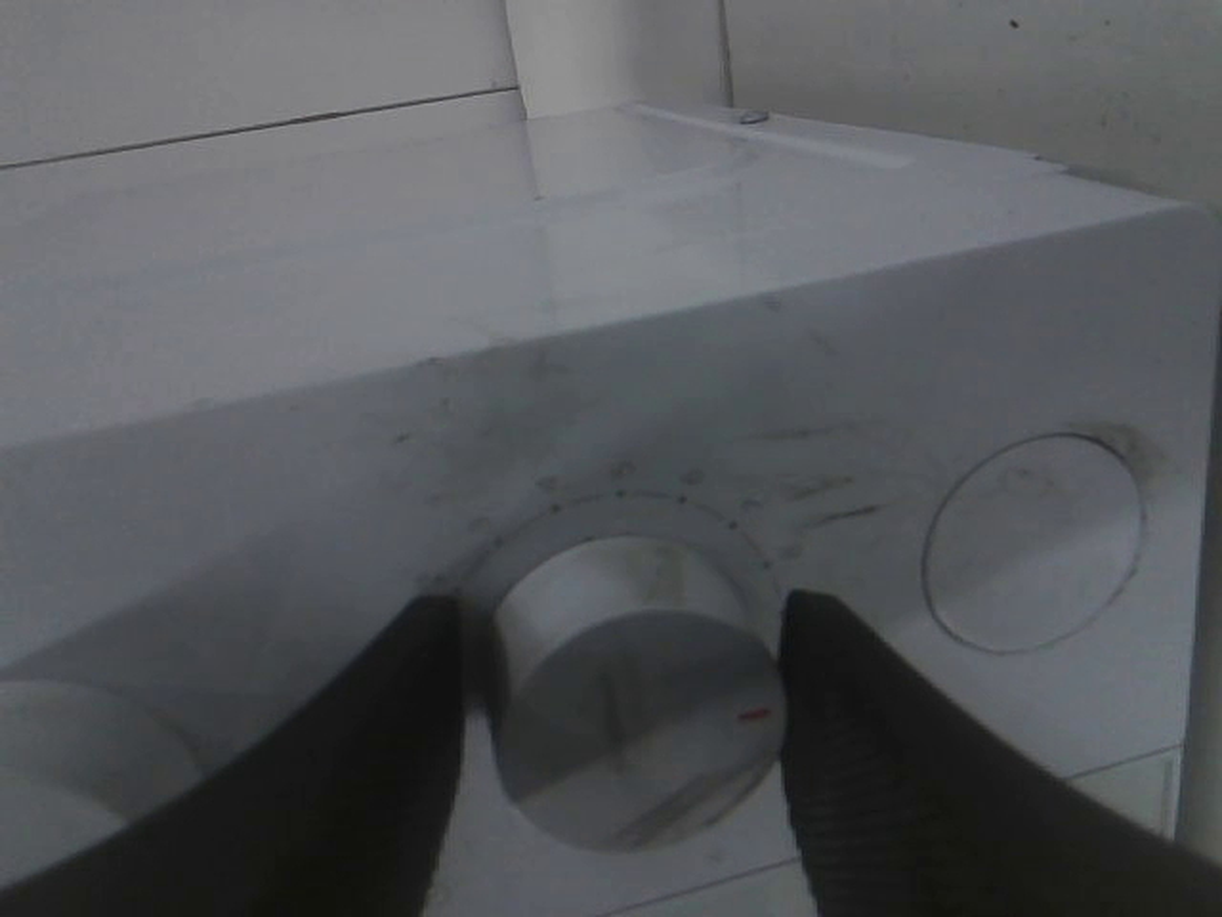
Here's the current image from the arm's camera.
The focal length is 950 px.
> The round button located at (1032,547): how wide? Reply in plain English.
Close to 3 centimetres.
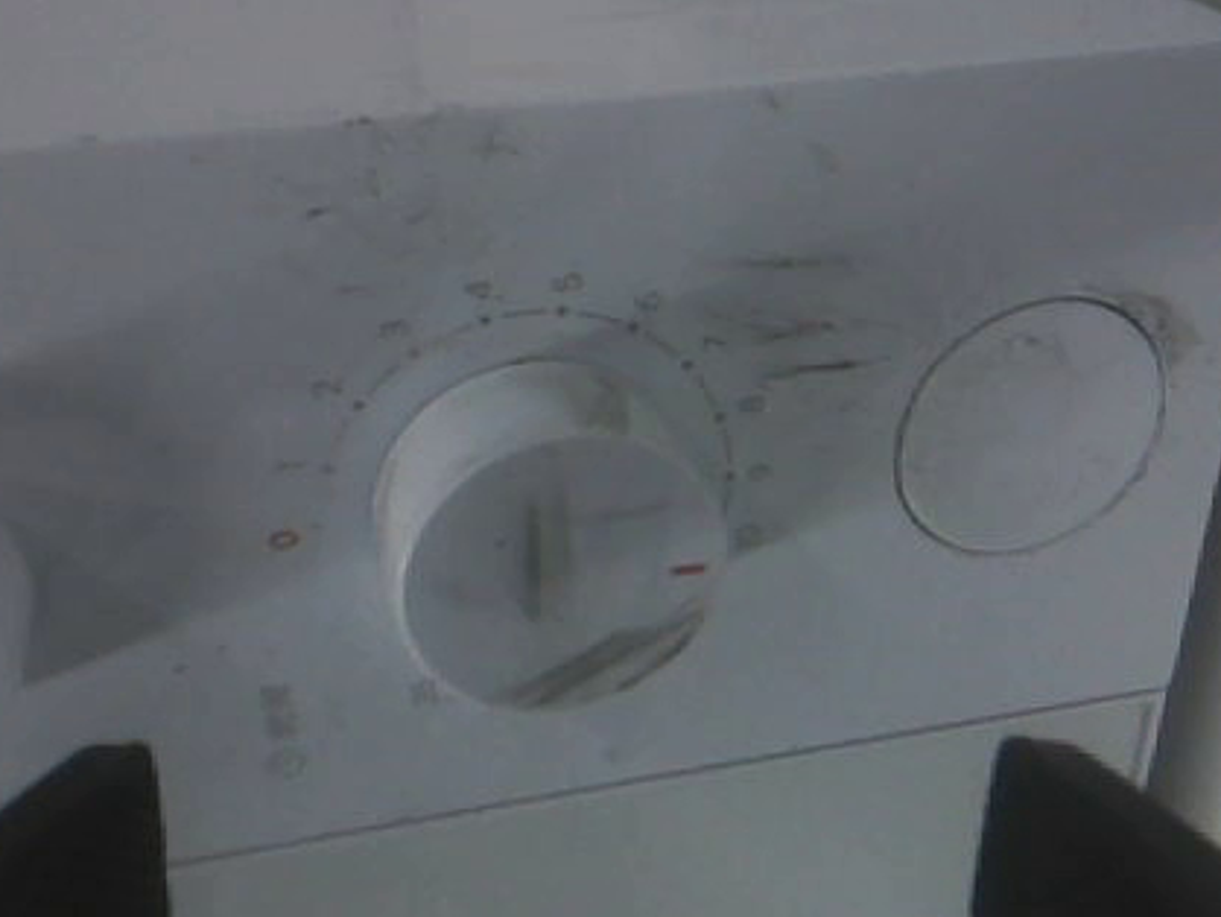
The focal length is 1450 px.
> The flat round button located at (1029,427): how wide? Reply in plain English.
Close to 4 centimetres.
